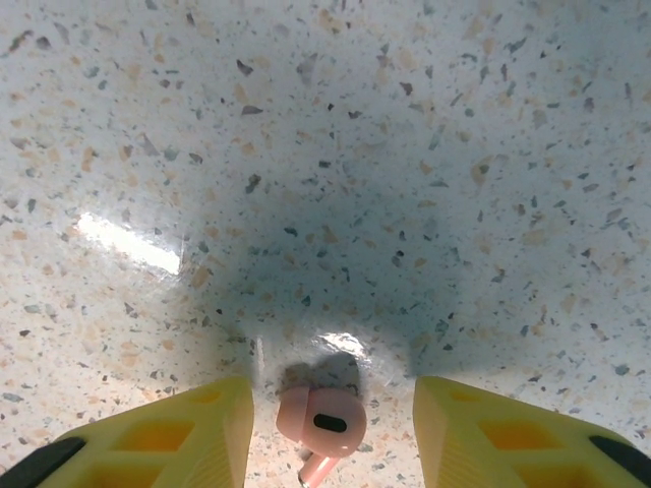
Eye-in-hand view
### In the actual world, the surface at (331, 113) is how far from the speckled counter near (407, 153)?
17 millimeters

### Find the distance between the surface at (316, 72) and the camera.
74 millimeters

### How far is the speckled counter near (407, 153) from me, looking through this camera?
80 millimeters

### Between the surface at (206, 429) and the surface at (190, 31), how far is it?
70 millimeters

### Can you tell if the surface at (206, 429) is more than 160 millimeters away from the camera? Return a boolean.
false

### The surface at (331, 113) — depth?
77 millimeters

